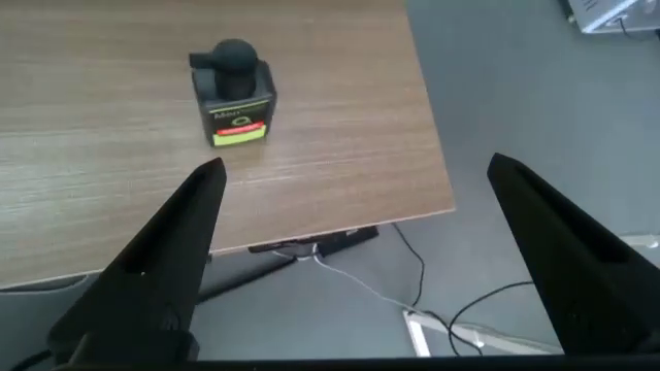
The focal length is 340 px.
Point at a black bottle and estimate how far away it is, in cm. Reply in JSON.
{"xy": [232, 78], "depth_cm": 25.1}
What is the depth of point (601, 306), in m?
0.071
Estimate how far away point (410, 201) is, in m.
0.408
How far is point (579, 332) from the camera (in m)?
0.078
